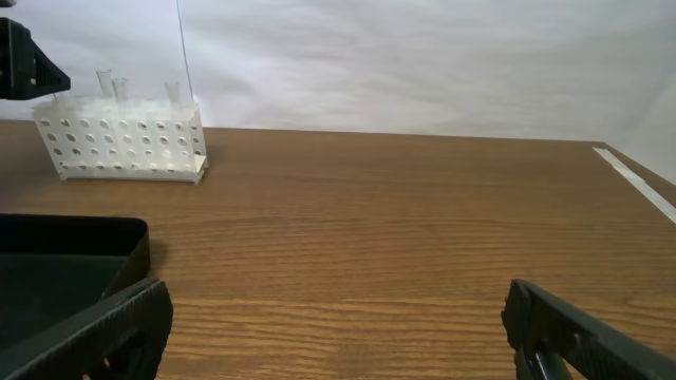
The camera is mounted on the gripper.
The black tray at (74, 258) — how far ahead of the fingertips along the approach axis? 18.4 centimeters.
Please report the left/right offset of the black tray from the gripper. 25.6 centimeters to the left.
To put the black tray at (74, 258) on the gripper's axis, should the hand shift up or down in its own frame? Down.
